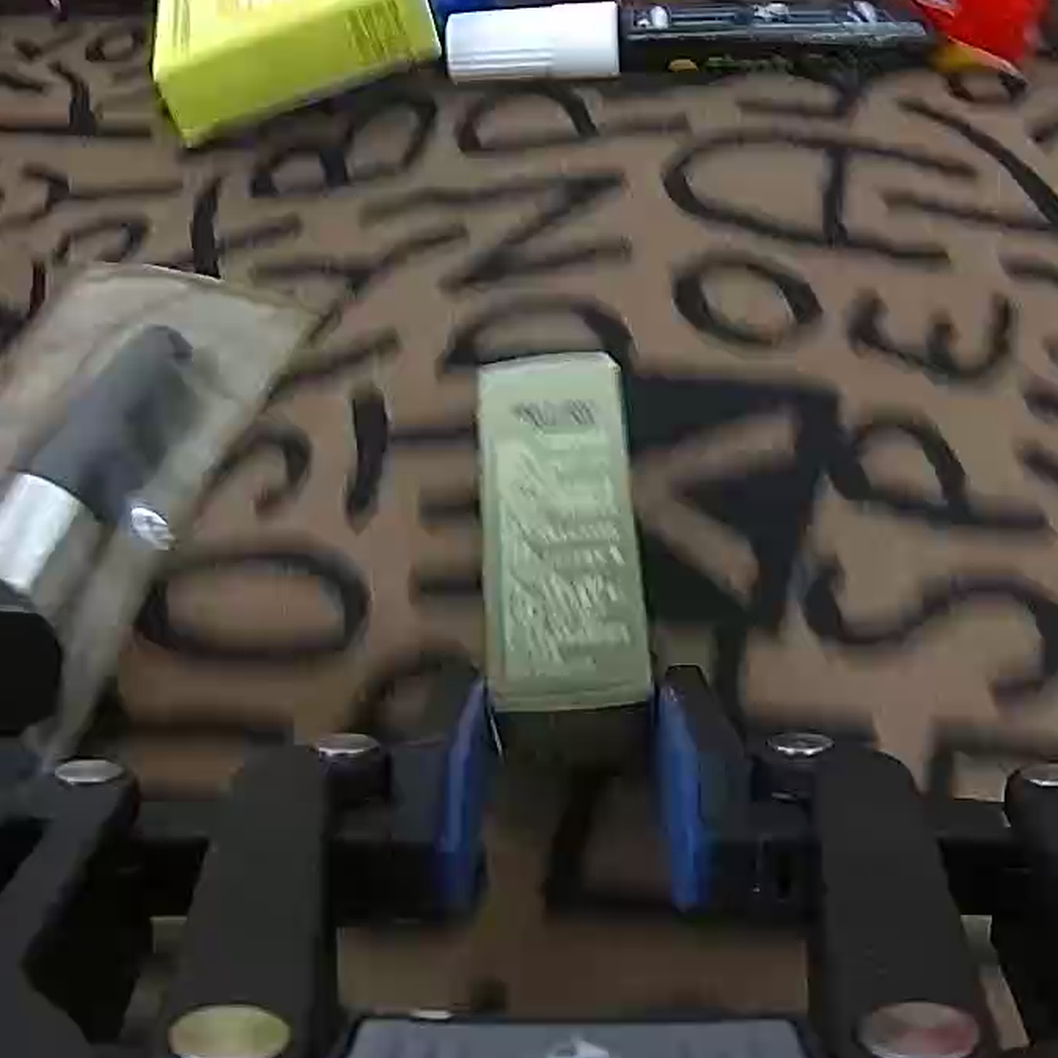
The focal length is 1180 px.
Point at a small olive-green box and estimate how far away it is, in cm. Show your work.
Location: (558, 532)
Edge pixels: (482, 538), (637, 529)
Size in the image = √((637 - 482)² + (538 - 529)²) = 155 px
True size ≈ 2.0 cm
Depth = focal length · true size / size in the image = 1180 · 2.0 / 155 = 15.2 cm
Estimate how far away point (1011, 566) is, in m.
0.182
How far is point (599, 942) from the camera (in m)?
0.149
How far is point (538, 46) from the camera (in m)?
0.276
